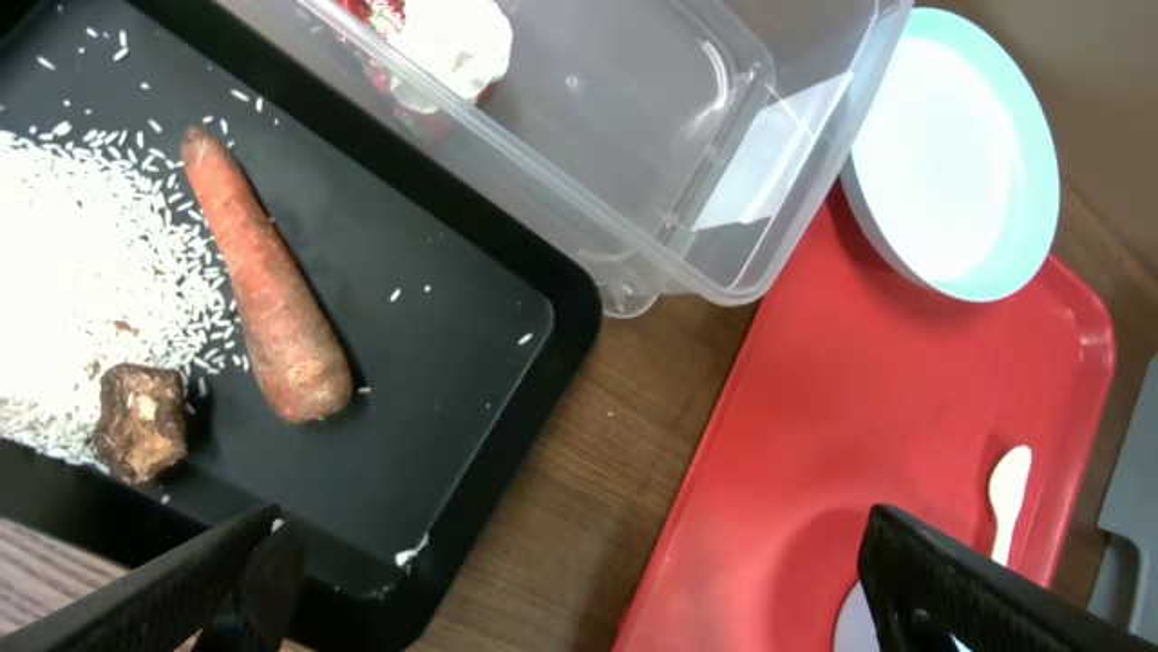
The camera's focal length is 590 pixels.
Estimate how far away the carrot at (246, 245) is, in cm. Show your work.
Physical span ≈ 12.9 cm
Edges: (194, 128), (322, 417)
Span in the image = √((322 − 194)² + (417 − 128)²) = 316 px
Depth = focal length × physical span ÷ span in the image = 590 × 12.9 ÷ 316 = 24.1 cm
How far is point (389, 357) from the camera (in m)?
0.272
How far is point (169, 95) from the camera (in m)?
0.245
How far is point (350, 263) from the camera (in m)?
0.268
